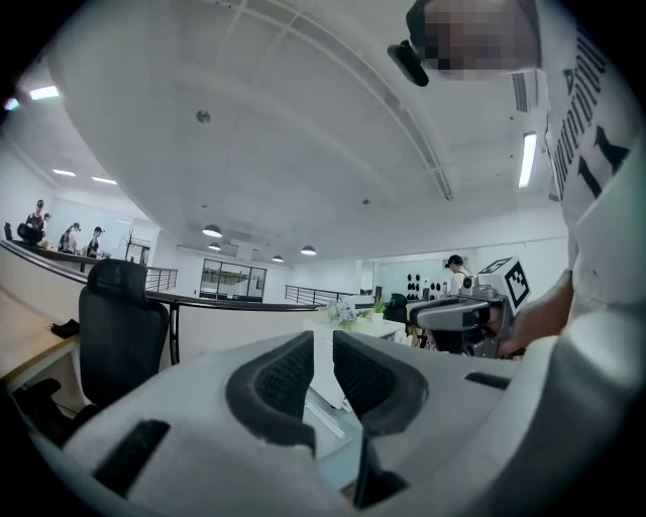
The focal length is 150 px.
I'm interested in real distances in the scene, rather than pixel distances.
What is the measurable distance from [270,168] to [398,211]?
11.389 ft

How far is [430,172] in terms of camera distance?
93.44 inches

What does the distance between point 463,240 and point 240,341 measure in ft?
13.52

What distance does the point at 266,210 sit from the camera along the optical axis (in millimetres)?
4389

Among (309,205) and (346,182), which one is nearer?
(346,182)

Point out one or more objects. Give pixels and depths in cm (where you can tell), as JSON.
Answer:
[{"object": "flowers", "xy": [342, 311], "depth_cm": 57.0}, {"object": "black office chair", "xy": [120, 333]}]

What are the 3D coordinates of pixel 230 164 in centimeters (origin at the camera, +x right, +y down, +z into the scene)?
(-194.6, -194.4, 265.5)

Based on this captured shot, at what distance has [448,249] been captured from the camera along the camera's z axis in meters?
2.85

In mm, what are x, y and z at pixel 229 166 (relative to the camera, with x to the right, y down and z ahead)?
(-2000, -1933, 2707)

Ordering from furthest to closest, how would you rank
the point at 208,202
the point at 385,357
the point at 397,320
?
the point at 208,202 → the point at 397,320 → the point at 385,357

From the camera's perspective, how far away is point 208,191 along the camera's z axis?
127.70 inches

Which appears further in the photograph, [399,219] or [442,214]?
[399,219]

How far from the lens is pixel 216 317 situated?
0.68m

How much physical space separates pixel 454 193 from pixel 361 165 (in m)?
2.33

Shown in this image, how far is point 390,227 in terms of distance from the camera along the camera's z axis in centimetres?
401.6

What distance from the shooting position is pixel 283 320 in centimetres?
91.6

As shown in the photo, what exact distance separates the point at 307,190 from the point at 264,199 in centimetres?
123.1

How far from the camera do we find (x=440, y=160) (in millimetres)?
2010
